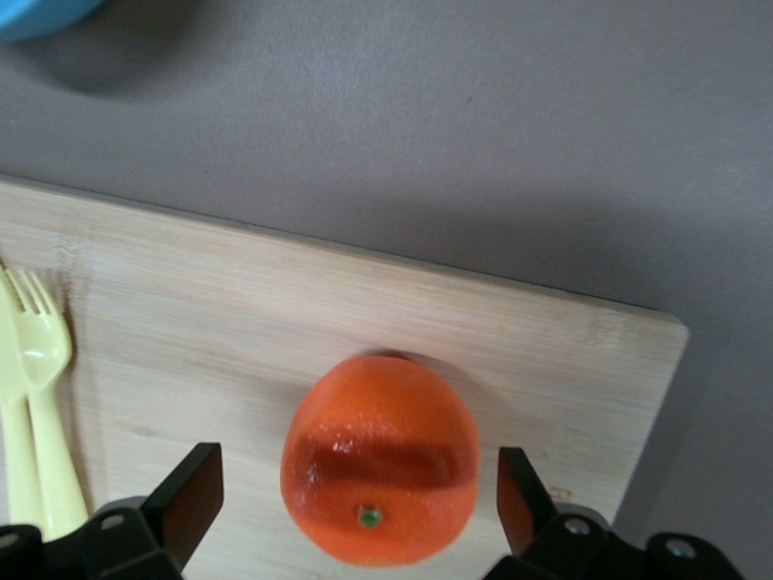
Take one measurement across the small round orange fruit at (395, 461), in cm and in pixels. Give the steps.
Physical size ≈ 7.0 cm
Edges: (282, 455), (479, 466)
Size in the image = sqrt((479 - 282)^2 + (466 - 455)^2) = 197 px
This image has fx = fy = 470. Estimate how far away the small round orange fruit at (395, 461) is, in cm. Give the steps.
Depth = focal length * physical size / size in the image = 470 * 7.0 / 197 = 16.7 cm
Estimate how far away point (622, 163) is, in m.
0.18
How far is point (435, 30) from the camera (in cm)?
17.5
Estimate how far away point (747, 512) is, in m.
0.21
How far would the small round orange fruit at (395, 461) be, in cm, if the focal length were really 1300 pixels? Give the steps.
Depth = focal length * physical size / size in the image = 1300 * 7.0 / 197 = 46.2 cm
